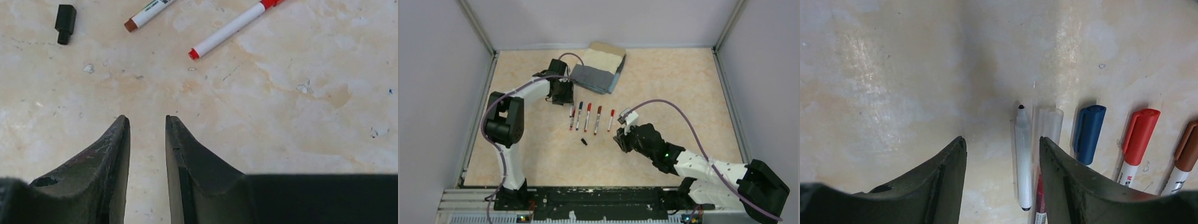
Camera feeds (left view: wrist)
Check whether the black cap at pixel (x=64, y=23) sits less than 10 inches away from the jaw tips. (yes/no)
yes
